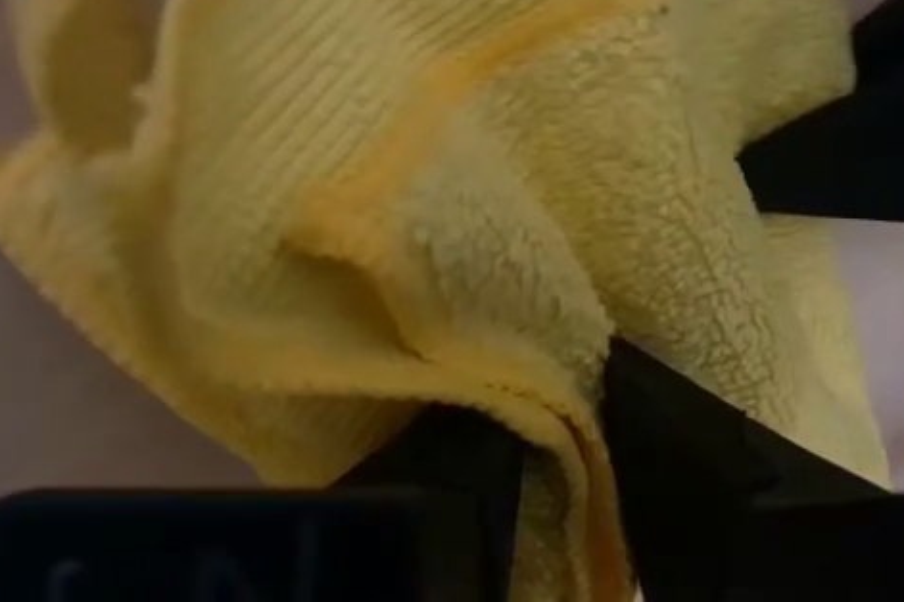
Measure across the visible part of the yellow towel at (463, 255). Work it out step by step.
Real span ≈ 13.6 cm
Edges: (10, 255), (830, 255)
Span in the image = 830 - 10 = 820 px
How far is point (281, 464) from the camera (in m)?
0.09
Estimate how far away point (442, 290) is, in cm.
8.6
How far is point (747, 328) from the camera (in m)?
0.11
